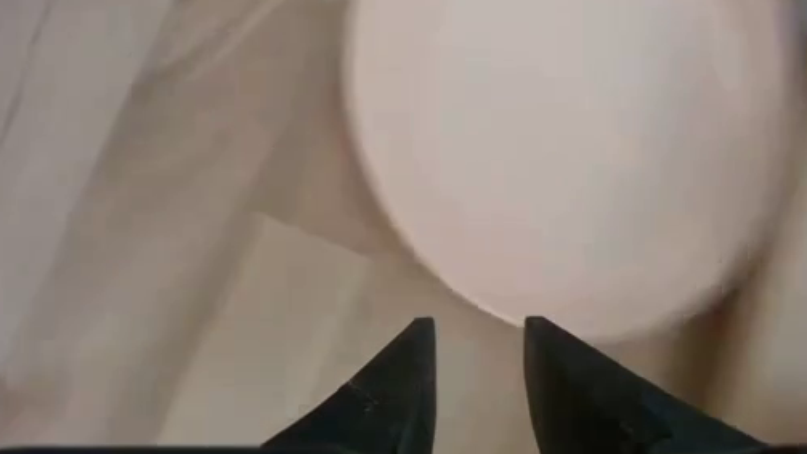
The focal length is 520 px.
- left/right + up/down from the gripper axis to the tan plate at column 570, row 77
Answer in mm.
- 41 mm right, then 47 mm up.
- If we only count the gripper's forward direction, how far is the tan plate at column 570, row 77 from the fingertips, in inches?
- ~4.5 in.
